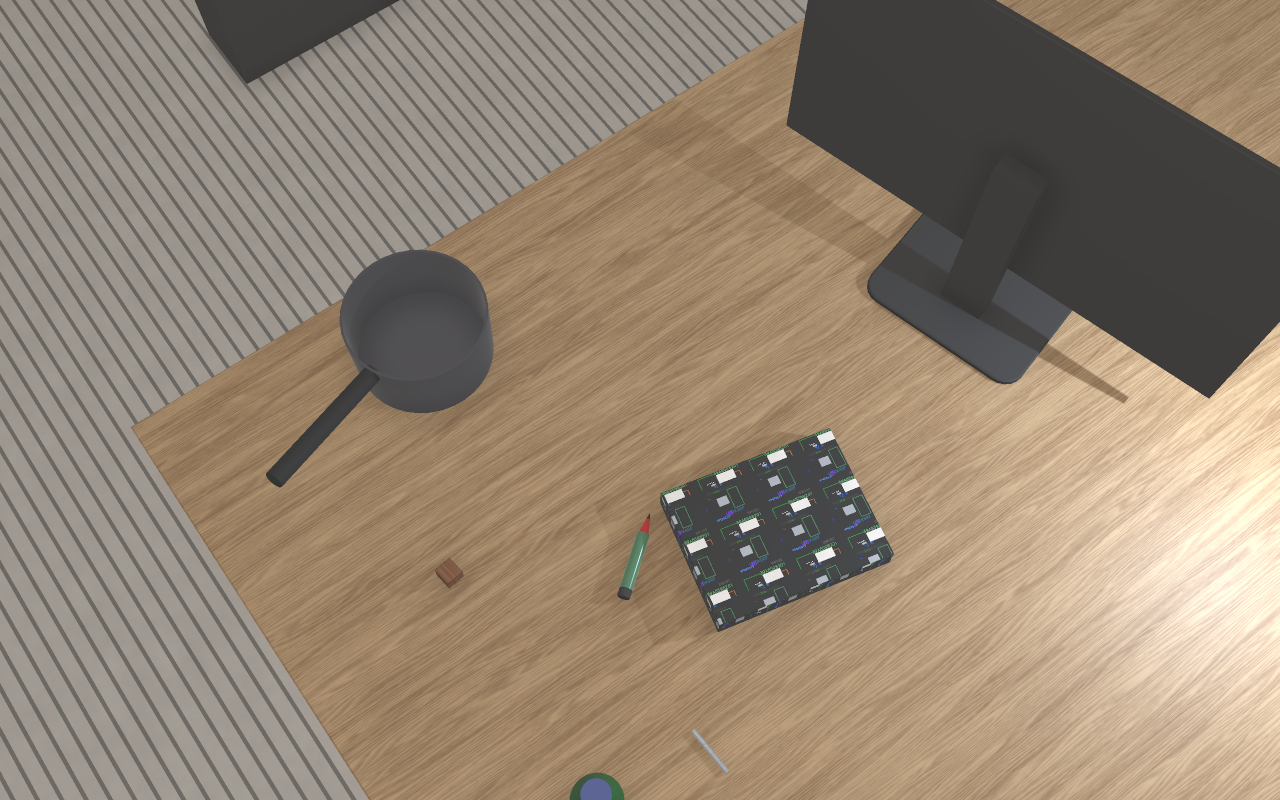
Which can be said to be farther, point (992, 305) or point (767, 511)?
point (992, 305)

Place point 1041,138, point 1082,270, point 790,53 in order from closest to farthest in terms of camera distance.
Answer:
1. point 1041,138
2. point 1082,270
3. point 790,53

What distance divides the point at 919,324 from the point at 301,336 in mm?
750

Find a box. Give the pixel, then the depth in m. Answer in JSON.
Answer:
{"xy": [775, 529], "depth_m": 1.533}

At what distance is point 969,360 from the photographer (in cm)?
164.8

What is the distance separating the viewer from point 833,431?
161.8cm

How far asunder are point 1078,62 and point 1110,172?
134 mm

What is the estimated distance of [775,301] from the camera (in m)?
1.690

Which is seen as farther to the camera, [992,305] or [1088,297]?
[992,305]

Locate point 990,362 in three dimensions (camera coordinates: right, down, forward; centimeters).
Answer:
(42.0, -4.5, 164.6)

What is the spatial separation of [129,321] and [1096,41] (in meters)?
1.760

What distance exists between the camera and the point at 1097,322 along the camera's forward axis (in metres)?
1.563

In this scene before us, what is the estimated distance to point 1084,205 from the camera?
1.429 metres

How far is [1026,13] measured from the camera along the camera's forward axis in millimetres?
1880

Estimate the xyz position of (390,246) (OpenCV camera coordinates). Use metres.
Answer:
(-0.480, -0.295, 2.643)

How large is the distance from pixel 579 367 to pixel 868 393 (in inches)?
13.66

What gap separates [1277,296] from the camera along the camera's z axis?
1.341m

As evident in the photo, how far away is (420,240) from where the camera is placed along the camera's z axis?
8.691 ft
